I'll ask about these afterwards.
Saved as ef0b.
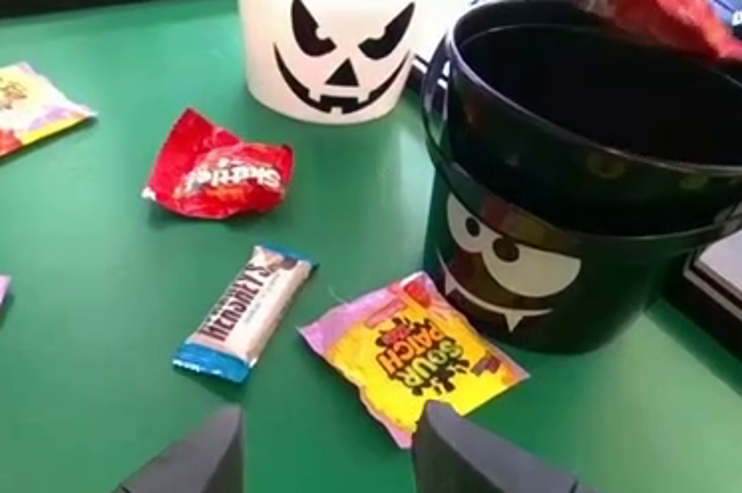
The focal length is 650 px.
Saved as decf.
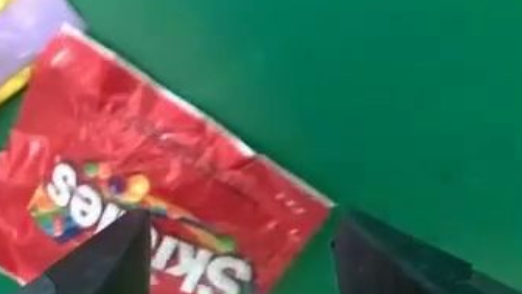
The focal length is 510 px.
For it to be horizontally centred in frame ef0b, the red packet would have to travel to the right.
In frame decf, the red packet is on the left.
